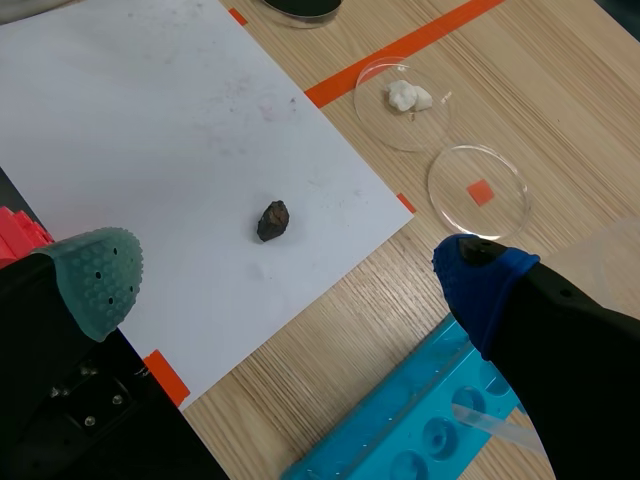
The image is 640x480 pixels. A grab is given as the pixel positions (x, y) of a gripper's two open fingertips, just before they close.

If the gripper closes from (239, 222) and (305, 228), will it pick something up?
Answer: Yes

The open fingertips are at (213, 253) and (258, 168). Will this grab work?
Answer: No

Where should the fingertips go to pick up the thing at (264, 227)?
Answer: [[252, 207], [294, 244]]

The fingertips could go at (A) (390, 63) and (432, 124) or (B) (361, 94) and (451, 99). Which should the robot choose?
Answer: B

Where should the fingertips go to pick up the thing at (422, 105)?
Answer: [[386, 65], [422, 132]]

